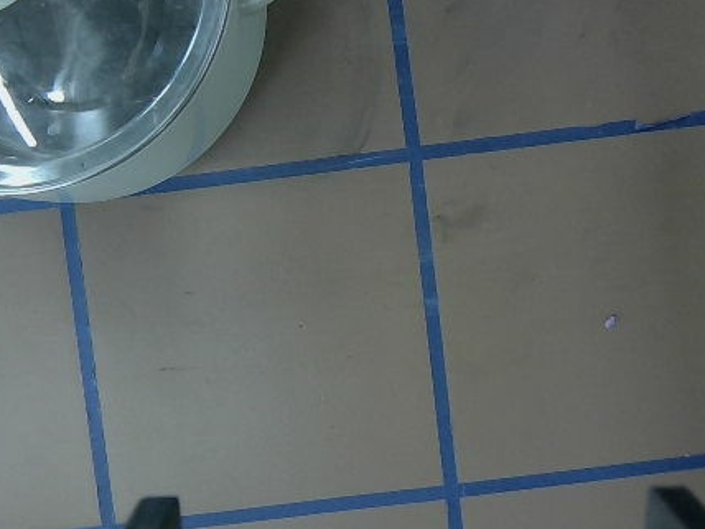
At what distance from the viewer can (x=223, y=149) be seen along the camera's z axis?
1.705 feet

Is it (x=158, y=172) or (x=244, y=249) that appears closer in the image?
(x=158, y=172)

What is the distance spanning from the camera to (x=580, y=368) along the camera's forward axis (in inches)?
21.03

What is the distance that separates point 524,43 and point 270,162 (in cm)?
19.1

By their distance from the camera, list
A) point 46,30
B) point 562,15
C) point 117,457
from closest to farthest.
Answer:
1. point 46,30
2. point 562,15
3. point 117,457

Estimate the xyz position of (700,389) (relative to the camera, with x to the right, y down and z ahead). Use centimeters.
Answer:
(24.3, 8.7, 53.5)

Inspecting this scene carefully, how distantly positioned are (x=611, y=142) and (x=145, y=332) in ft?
1.141

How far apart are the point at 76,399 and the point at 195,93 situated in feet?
0.863

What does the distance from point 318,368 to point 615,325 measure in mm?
208

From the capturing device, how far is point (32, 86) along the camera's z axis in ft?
1.418

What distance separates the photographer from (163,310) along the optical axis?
0.534 m

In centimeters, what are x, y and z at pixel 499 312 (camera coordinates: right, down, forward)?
(10.2, 3.3, 53.0)

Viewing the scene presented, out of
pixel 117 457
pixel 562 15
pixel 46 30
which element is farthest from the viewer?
pixel 117 457

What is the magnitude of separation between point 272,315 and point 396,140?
0.486 ft

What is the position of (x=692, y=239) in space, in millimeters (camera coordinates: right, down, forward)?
(235, -17, 523)

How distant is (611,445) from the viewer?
540 mm

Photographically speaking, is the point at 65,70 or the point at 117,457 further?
the point at 117,457

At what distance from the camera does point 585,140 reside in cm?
51.6

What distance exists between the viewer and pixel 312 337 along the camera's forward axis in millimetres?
534

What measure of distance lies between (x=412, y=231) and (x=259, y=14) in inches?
6.93

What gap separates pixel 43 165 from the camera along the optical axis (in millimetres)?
395

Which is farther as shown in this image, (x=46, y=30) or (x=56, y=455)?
(x=56, y=455)

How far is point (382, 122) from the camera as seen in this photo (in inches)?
20.34
